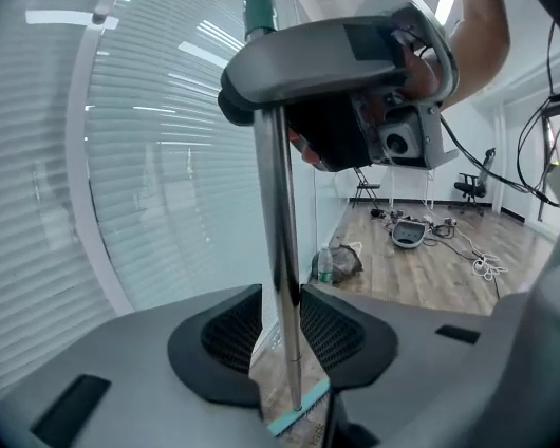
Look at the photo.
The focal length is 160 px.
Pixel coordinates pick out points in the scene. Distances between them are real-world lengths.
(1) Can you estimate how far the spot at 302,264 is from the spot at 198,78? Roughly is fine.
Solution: I get 105 cm.
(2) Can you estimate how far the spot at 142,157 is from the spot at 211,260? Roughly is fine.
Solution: I get 30 cm.
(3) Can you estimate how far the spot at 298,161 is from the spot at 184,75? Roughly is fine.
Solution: I get 68 cm.
